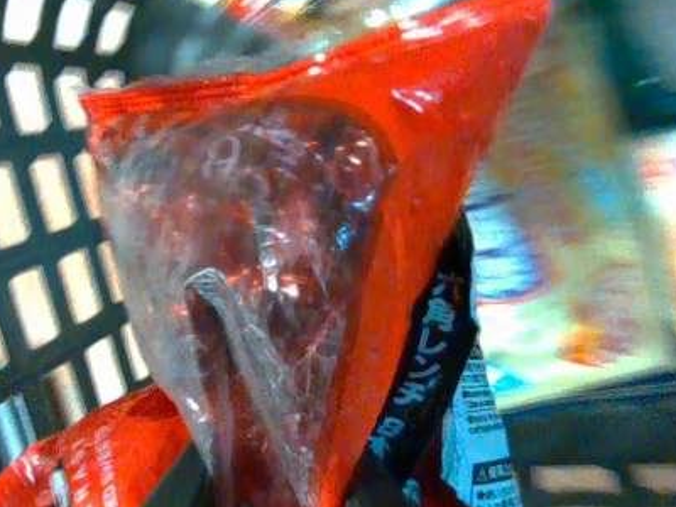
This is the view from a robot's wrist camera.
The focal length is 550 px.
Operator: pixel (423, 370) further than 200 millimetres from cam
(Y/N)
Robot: N
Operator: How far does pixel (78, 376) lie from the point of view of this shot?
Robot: Pixel (78, 376) sits 186 millimetres from the camera.
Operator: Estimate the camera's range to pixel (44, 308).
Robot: The range from the camera to pixel (44, 308) is 174 millimetres.
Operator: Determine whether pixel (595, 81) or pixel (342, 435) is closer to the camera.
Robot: For pixel (595, 81) versus pixel (342, 435), closer to the camera is pixel (342, 435).
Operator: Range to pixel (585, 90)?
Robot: Along the camera's viewing axis, pixel (585, 90) is 194 millimetres out.
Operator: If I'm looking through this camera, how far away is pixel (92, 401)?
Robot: The distance from the camera to pixel (92, 401) is 191 millimetres.
